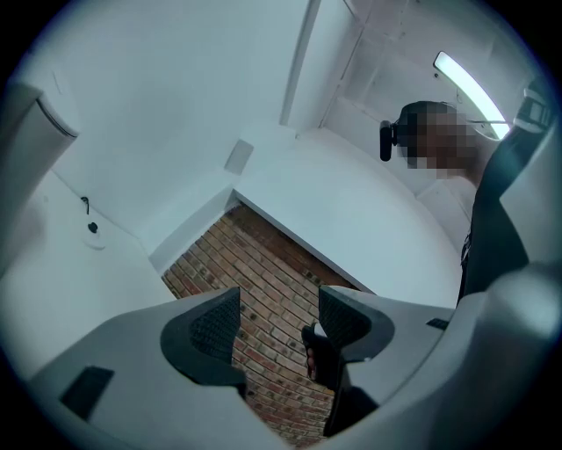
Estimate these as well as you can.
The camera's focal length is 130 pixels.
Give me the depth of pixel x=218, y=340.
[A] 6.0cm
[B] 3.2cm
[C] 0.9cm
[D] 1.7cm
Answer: A
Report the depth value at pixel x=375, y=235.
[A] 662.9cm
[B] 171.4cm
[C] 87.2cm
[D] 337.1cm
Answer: C
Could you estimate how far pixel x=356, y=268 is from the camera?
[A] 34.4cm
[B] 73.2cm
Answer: B
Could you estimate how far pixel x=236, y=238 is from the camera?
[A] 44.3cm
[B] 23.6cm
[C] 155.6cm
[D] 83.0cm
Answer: D
